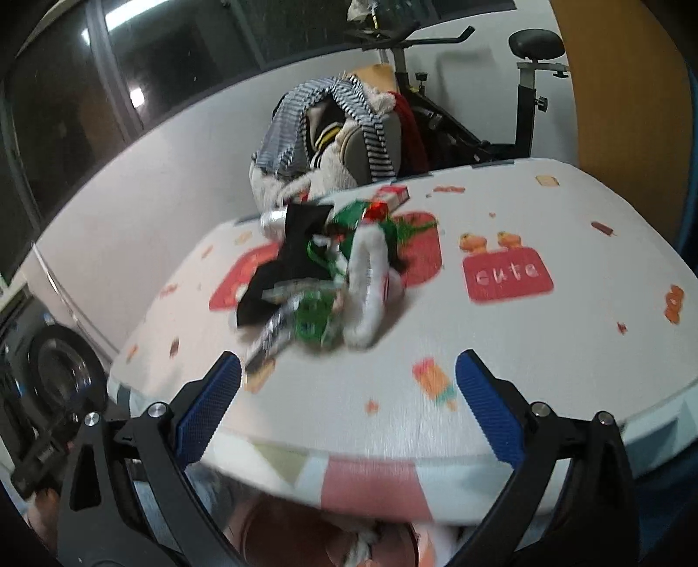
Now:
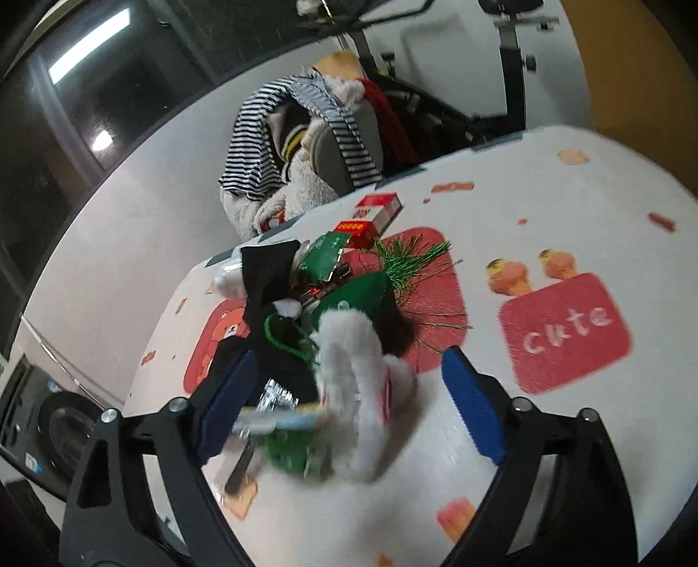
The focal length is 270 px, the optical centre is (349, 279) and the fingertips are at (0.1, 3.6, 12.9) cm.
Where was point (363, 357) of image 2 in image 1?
[378, 251]
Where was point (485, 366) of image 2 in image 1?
[449, 288]
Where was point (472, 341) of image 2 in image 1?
[442, 274]
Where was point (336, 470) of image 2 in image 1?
[344, 337]
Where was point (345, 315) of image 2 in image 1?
[371, 228]
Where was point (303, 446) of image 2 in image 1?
[325, 315]
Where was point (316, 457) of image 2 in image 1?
[332, 326]
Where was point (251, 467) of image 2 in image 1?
[274, 348]
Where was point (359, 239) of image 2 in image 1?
[375, 212]
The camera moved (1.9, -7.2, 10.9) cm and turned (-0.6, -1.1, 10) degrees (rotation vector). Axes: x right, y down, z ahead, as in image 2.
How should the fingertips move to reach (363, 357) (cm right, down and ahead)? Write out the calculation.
Same point in image 1: (378, 251)
Lens distortion: small
Corrected for the turn = (378, 251) rotated by (0.6, 1.1, -10) degrees = (378, 243)
Parallax in y = 243 - 357 = -114 px
Pixels from centre = 243 - 279 = -36 px
Depth = (focal length × move down - pixels from centre × move ahead) / parallax = (270 × (-7.2) - (-36) × 10.9) / (-114) = (-1944 - (-392.4)) / (-114) = -1551.6 / (-114) = 13.6 cm
Right of the camera ≈ 0.7 cm
Down from the camera ≈ 4.1 cm
Offset = (right, down, depth) - fingertips = (0.7, 4.1, 13.6) - (0.1, 3.6, 12.9) = (0.6, 0.5, 0.7) cm
Between the fingers? maybe
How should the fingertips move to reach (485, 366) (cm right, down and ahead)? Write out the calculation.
Same point in image 1: (449, 288)
Lens distortion: too large to triangulate
Depth ≈ 15.7 cm
Right of the camera ≈ 9.1 cm
Down from the camera ≈ 5.8 cm
Offset = (right, down, depth) - fingertips = (9.1, 5.8, 15.7) - (0.1, 3.6, 12.9) = (9.0, 2.2, 2.8) cm
Between the fingers? no
